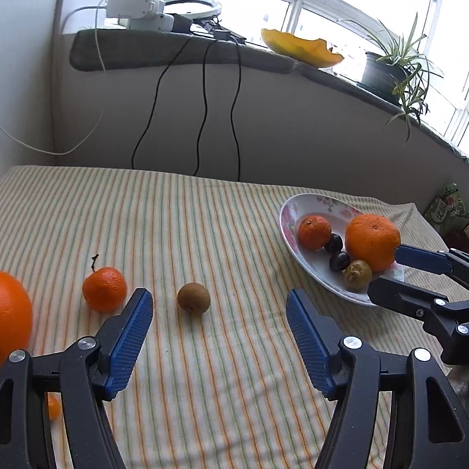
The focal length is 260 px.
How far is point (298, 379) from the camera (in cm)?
17.0
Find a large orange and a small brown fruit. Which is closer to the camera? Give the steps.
Large orange: pixel (370, 235), depth ~ 25.0 cm
Small brown fruit: pixel (193, 297), depth ~ 19.2 cm
Comparison: 19.2 < 25.0
Closer to the camera: small brown fruit
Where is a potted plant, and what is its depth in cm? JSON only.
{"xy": [401, 59], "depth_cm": 41.3}
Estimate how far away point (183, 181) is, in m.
0.337
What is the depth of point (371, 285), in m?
0.134
